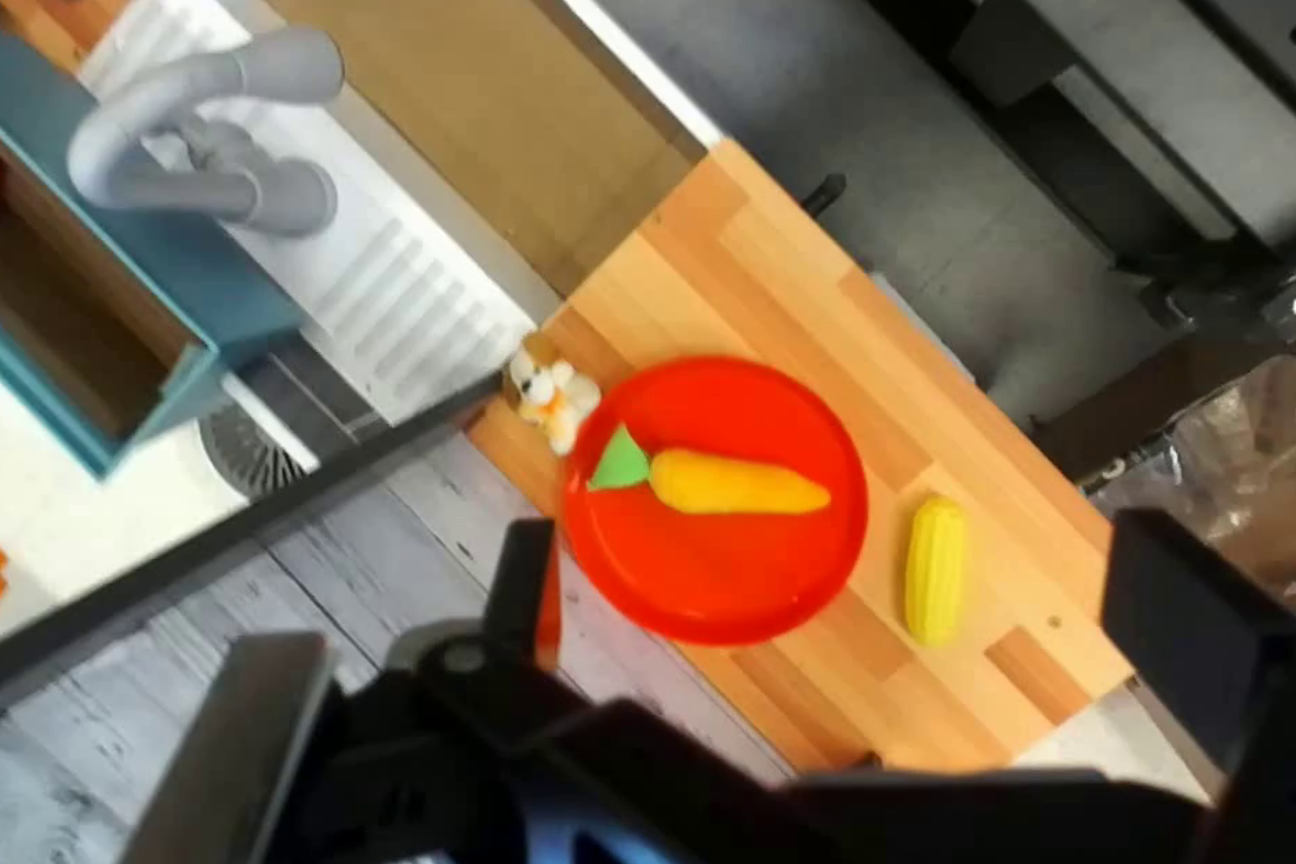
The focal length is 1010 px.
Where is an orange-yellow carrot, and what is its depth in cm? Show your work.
Location: (743, 485)
Endpoints: (602, 457), (818, 510)
Apparent size = sqrt((818 - 602)^2 + (510 - 457)^2) = 222 px
True size ≈ 13.3 cm
Distance = focal length * true size / apparent size = 1010 * 13.3 / 222 = 60.5 cm
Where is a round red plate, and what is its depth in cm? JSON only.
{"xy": [721, 584], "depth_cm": 63.4}
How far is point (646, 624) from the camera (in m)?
0.627
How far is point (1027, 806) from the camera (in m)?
0.092
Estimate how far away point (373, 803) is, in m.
0.113
